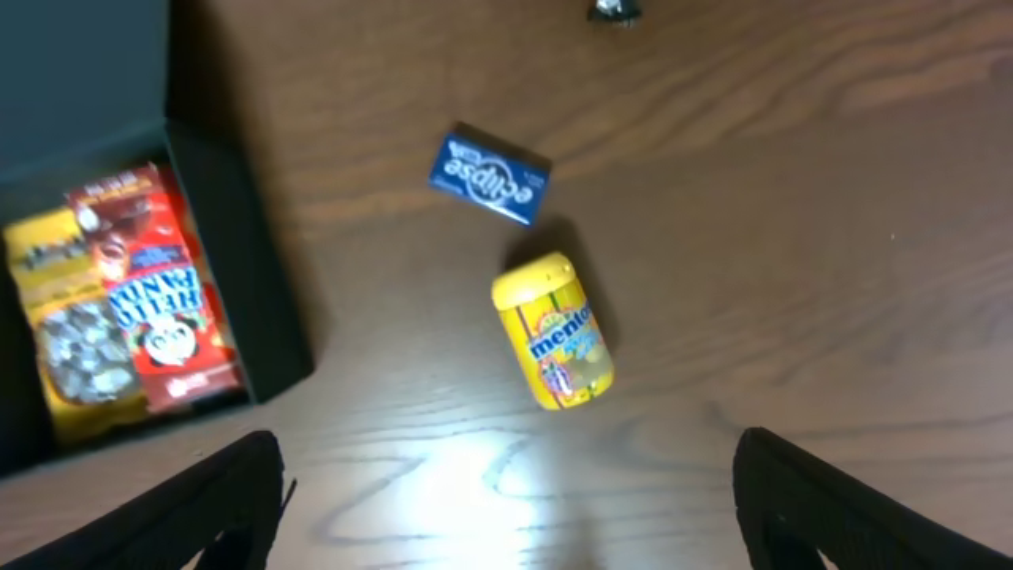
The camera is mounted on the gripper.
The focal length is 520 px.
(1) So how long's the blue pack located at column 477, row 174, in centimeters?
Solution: Approx. 7.5 cm
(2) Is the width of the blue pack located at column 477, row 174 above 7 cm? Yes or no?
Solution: No
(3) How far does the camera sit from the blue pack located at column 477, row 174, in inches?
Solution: Approx. 13.7 in
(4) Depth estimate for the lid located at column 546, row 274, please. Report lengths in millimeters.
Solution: Approx. 319 mm
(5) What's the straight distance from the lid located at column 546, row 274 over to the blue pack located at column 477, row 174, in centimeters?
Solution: Approx. 8.6 cm
